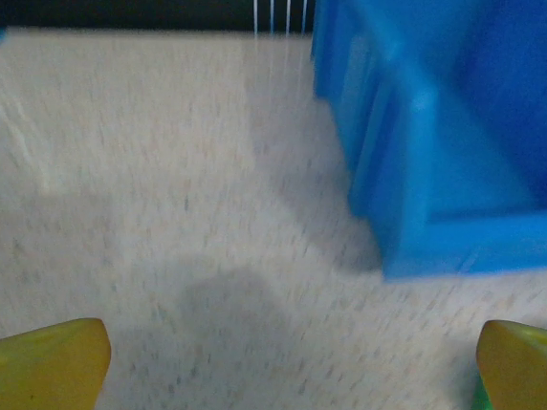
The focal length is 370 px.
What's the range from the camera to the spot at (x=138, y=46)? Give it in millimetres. About 391 millimetres from the camera.
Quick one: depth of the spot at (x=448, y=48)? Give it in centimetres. 33.3 centimetres, roughly.
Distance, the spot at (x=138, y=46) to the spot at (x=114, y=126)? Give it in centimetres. Around 13.4 centimetres, point to point.
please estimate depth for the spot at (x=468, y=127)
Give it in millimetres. Depth: 308 millimetres.
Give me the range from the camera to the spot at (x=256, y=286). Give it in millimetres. It's roughly 215 millimetres from the lens.
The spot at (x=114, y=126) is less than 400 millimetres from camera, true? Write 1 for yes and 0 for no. 1
